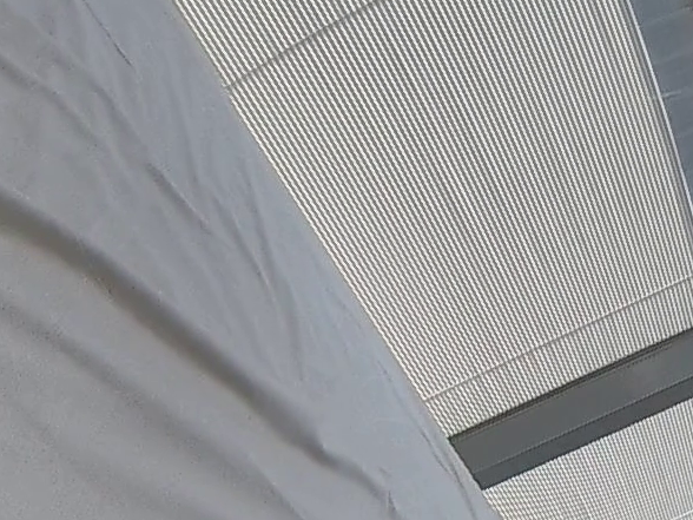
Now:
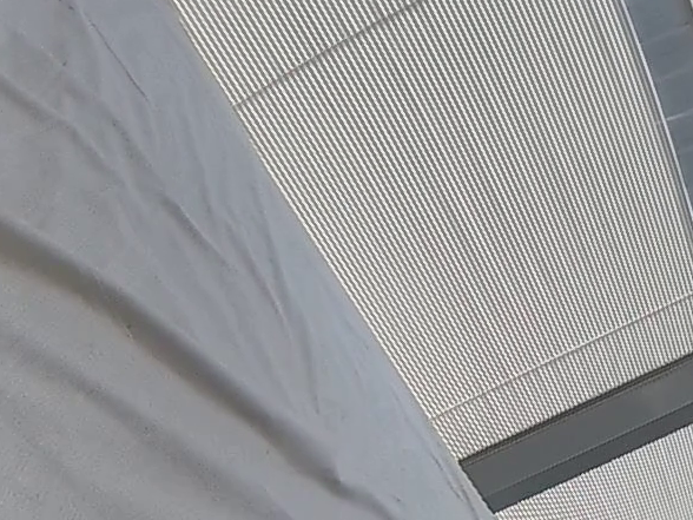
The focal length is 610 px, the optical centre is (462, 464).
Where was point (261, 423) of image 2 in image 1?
[243, 389]
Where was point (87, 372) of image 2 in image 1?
[67, 331]
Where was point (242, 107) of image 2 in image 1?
[238, 86]
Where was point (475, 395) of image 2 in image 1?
[471, 377]
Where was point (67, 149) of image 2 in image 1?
[51, 115]
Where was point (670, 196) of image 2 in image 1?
[661, 173]
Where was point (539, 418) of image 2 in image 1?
[529, 394]
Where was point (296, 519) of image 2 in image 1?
[277, 484]
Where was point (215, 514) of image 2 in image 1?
[193, 475]
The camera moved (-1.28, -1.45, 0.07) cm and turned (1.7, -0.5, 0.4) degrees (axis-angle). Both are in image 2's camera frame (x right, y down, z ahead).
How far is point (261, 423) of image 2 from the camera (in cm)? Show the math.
In image 1: (243, 389)
Lens distortion: too large to triangulate
Estimated depth ≈ 54.8 cm
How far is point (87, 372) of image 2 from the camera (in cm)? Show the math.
In image 1: (67, 331)
Lens distortion: too large to triangulate
Estimated depth ≈ 34.6 cm
